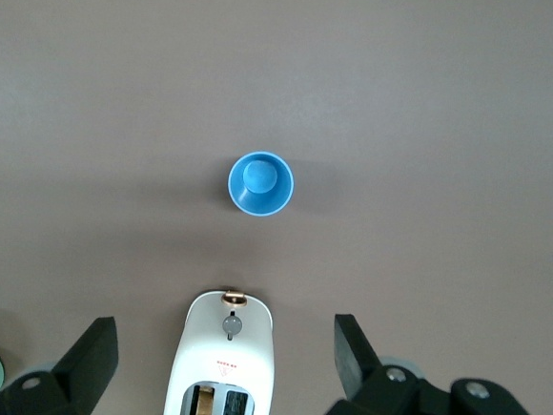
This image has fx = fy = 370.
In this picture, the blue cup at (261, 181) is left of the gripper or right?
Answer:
Right
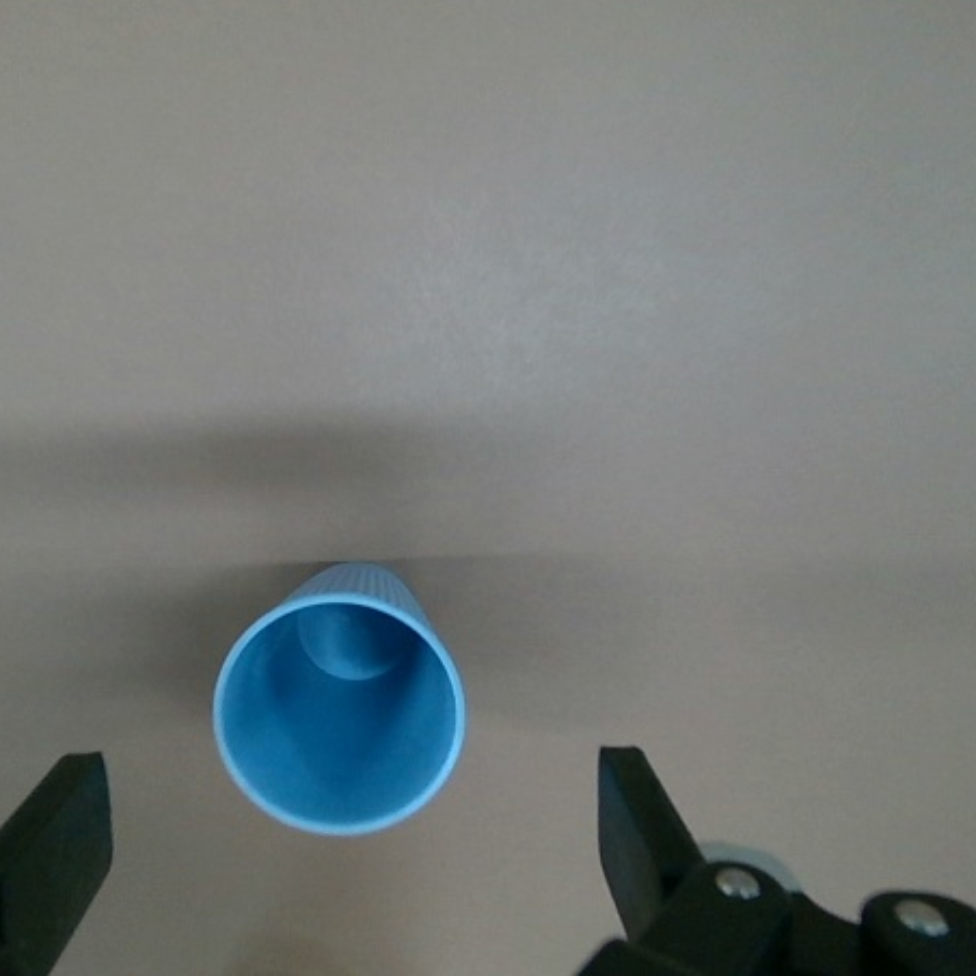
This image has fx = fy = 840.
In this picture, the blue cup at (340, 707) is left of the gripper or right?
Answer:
Left
